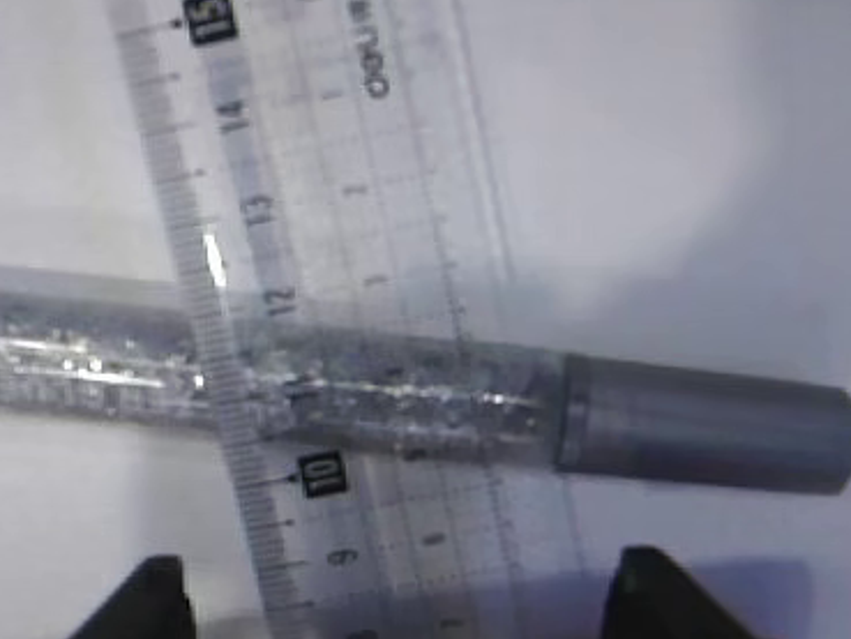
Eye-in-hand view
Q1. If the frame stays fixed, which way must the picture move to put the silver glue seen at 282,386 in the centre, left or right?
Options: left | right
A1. right

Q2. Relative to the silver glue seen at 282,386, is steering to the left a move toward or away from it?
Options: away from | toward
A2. toward

